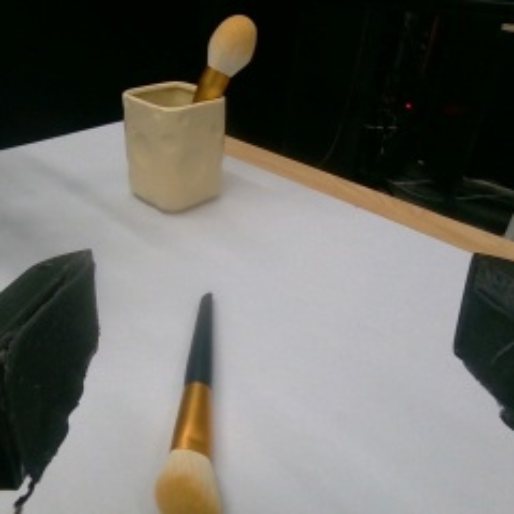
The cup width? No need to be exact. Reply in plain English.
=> I'd estimate 10 cm.
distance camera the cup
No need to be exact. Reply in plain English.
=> 43 cm.
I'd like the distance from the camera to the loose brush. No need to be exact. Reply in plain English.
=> About 27 cm from the camera.
